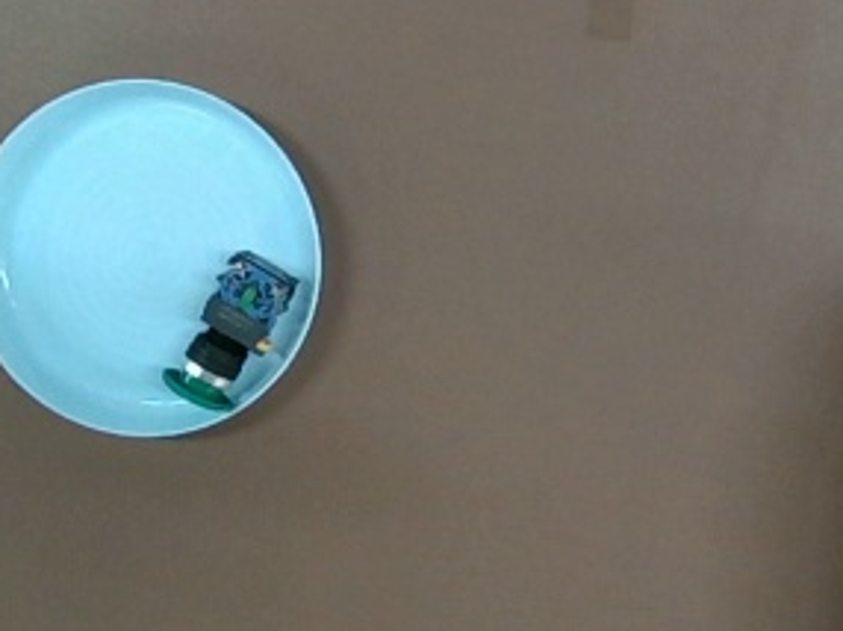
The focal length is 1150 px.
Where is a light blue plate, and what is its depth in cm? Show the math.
Location: (116, 199)
Edges: (142, 81), (142, 434)
Span in the image = 434 - 81 = 353 px
True span ~ 18.4 cm
Depth = focal length * true span / span in the image = 1150 * 18.4 / 353 = 59.9 cm
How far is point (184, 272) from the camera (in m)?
0.603
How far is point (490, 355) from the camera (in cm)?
60.8
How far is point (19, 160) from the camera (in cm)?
59.2
